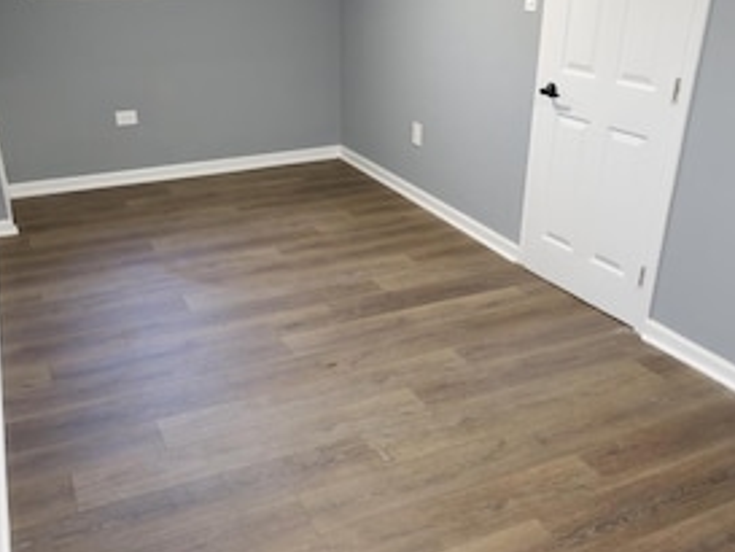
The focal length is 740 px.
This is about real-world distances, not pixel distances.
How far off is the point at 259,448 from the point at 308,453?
17 cm

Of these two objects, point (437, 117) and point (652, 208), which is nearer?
point (652, 208)

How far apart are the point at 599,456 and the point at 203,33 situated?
12.6ft

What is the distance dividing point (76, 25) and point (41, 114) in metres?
0.59

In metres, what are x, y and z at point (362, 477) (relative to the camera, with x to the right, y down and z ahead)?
(-0.02, 0.64, 2.32)

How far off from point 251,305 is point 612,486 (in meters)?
1.80

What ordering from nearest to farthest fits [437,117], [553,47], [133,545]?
[133,545], [553,47], [437,117]

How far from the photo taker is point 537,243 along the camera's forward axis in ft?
12.3

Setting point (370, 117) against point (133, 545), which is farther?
point (370, 117)

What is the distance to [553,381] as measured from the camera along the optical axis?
288 cm

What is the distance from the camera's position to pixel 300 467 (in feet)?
7.76

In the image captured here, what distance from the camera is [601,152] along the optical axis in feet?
10.7

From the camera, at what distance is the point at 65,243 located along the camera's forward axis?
411 cm

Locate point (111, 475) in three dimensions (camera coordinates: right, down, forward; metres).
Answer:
(-0.81, 0.63, 2.31)

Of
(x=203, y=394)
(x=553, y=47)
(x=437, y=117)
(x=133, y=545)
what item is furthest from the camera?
(x=437, y=117)

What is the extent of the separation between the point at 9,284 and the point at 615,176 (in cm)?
287

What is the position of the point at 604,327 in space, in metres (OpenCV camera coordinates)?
(1.04, 0.23, 3.28)

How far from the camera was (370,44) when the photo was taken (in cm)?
500

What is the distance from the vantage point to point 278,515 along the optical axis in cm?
216

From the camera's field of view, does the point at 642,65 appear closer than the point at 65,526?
No

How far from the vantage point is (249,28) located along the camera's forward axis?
509 centimetres

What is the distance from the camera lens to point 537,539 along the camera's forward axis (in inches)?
82.4

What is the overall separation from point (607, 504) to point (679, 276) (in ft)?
3.84
